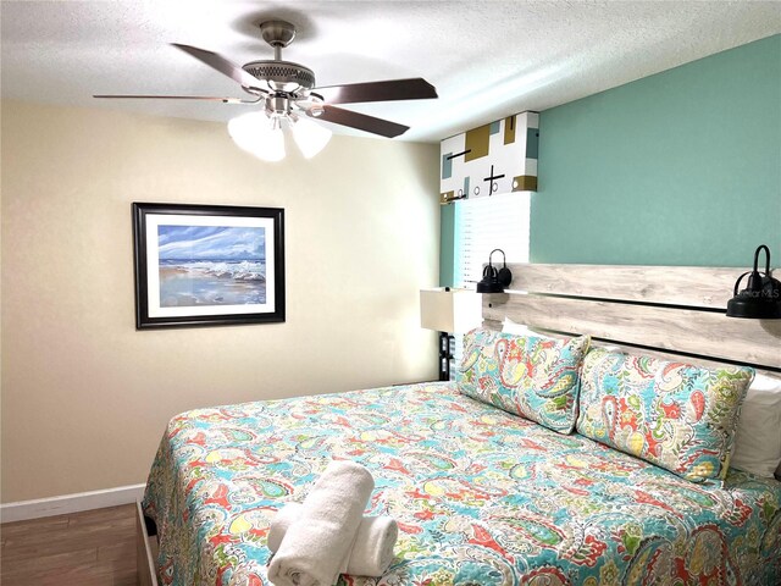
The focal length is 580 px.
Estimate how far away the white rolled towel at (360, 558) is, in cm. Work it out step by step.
Opposite edges: (268, 532), (394, 549)
Actual size: about 33.1 cm
Size in the image = sqrt((394 - 268)^2 + (549 - 532)^2) = 127 px
Depth = focal length * actual size / size in the image = 580 * 33.1 / 127 = 151.2 cm
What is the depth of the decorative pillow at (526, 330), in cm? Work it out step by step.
Opposite edges: (504, 319), (548, 337)
Actual size: about 29.3 cm
Size in the image = sqrt((548 - 504)^2 + (337 - 319)^2) = 48 px
Depth = focal length * actual size / size in the image = 580 * 29.3 / 48 = 354.0 cm
